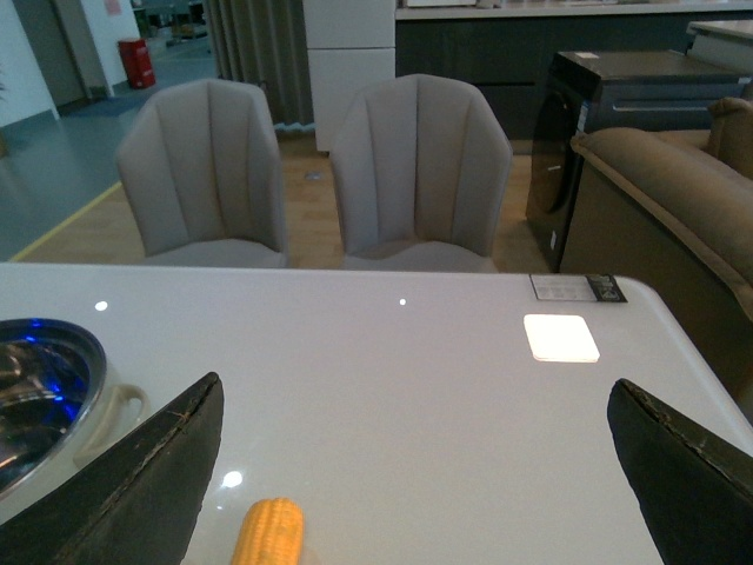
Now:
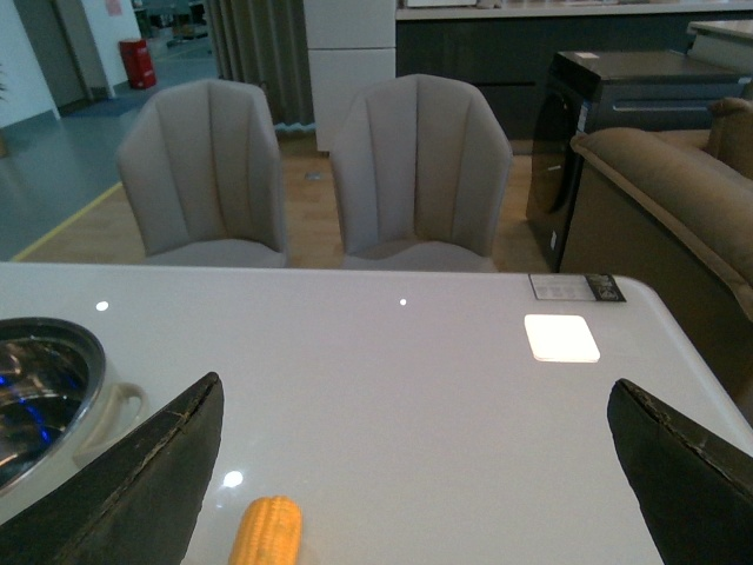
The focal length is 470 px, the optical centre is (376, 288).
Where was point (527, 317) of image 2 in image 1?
[527, 317]
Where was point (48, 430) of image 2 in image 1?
[49, 431]
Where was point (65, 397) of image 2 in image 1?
[64, 398]
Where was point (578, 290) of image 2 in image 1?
[579, 290]
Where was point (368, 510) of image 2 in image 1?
[370, 511]
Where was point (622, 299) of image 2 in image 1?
[623, 300]
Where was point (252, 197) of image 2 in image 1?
[252, 197]
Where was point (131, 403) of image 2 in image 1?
[132, 404]
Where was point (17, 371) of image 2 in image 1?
[16, 372]
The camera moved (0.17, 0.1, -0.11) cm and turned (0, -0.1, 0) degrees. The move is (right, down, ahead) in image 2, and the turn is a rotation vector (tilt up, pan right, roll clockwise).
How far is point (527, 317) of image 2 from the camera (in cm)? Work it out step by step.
Match in image 1: (527, 317)
Lens distortion: small
Without the rotation = (527, 317) rotated by (0, 0.1, 0) degrees = (528, 317)
Shift in x = 528 − 527 = 1 px, too small to triangulate
Estimated depth ≈ 69.4 cm
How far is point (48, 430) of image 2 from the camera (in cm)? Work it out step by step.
Match in image 1: (49, 431)
Lens distortion: small
Without the rotation = (49, 431) rotated by (0, 0.1, 0) degrees = (50, 431)
Shift in x = 50 − 48 = 2 px, too small to triangulate
Estimated depth ≈ 44.8 cm
